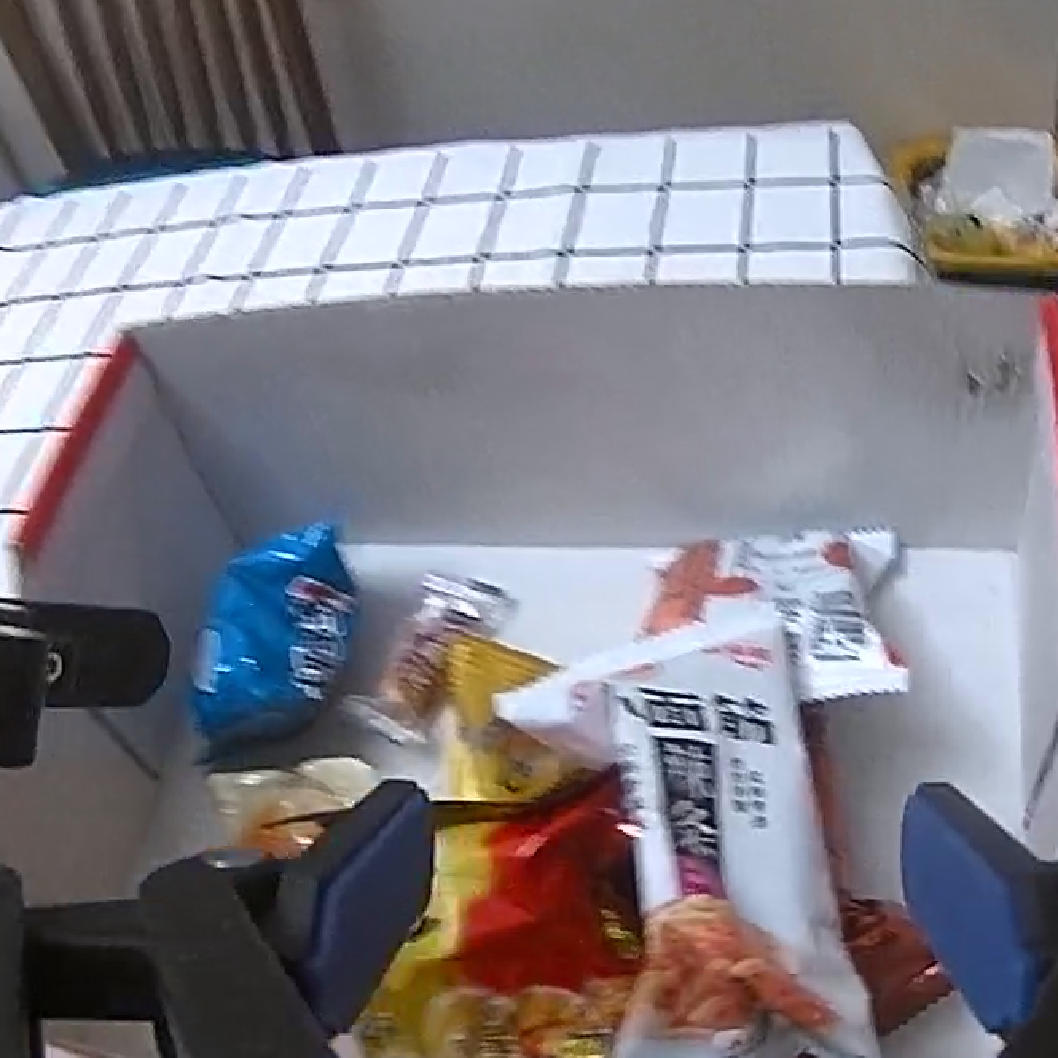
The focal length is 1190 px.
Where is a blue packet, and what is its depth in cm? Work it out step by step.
Pixel: (284, 604)
Endpoints: (250, 741), (300, 530)
Span in the image = √((300 − 250)² + (741 − 530)²) = 217 px
Physical span ≈ 6.7 cm
Depth = focal length × physical span ÷ span in the image = 1190 × 6.7 ÷ 217 = 36.7 cm
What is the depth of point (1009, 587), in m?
0.373
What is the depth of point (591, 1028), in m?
0.240
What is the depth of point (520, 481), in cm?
38.3
